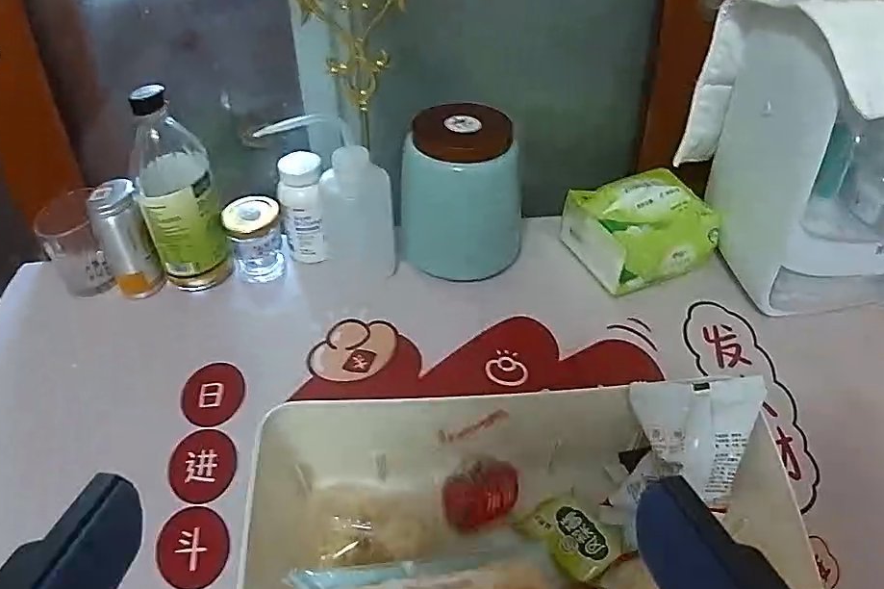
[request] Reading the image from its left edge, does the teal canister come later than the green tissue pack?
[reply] no
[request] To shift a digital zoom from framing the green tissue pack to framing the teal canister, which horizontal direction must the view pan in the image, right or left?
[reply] left
